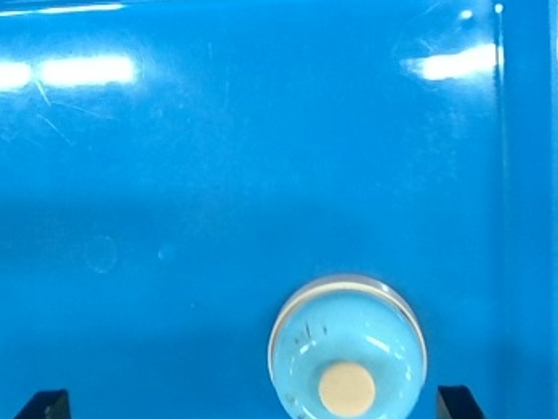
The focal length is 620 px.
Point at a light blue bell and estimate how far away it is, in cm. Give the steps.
Location: (347, 384)
Edge pixels: (270, 359), (425, 359)
Size in pixels = 425 − 270 = 155 px
True size ≈ 5.9 cm
Depth = focal length × true size ÷ size in pixels = 620 × 5.9 ÷ 155 = 23.6 cm
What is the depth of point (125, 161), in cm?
26.4
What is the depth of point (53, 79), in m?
0.265
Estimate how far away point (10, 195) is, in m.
0.270
